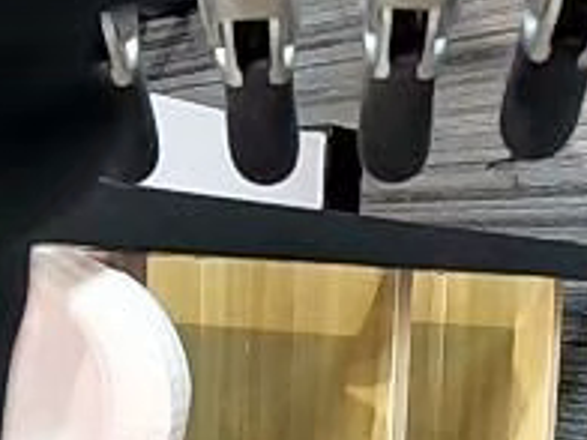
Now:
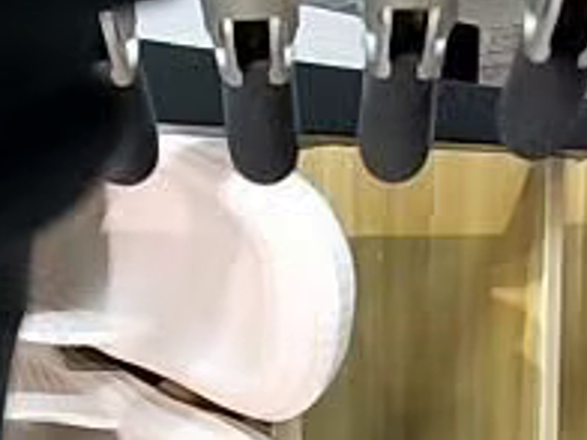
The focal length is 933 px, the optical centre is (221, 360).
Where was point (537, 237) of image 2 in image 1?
[387, 342]
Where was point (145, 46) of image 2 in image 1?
hidden
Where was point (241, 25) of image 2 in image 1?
on the gripper
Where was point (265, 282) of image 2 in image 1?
[106, 385]
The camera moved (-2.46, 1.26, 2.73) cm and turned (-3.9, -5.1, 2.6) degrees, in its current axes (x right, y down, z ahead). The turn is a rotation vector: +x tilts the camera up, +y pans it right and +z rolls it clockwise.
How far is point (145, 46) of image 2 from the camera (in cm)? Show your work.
In image 1: hidden, so can't triangulate
Depth ≈ 28.2 cm
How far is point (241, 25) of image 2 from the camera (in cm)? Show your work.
In image 1: it moves with the camera, so can't triangulate
Depth ≈ 13.8 cm
